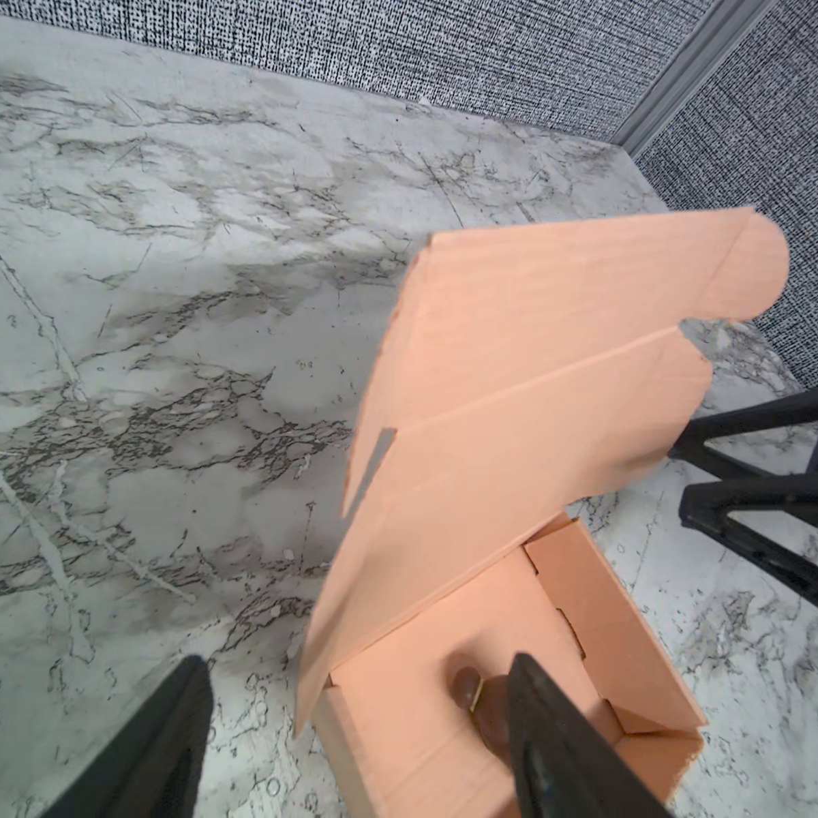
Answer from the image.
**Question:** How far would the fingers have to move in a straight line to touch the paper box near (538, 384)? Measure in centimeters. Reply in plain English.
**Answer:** Approximately 7.9 cm.

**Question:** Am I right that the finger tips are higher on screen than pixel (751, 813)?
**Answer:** Yes.

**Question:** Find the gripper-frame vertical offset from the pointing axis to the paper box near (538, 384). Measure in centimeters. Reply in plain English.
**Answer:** Shift 4.1 cm up.

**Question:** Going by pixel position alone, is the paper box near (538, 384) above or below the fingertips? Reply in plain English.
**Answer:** The paper box near (538, 384) appears above the fingertips in the picture.

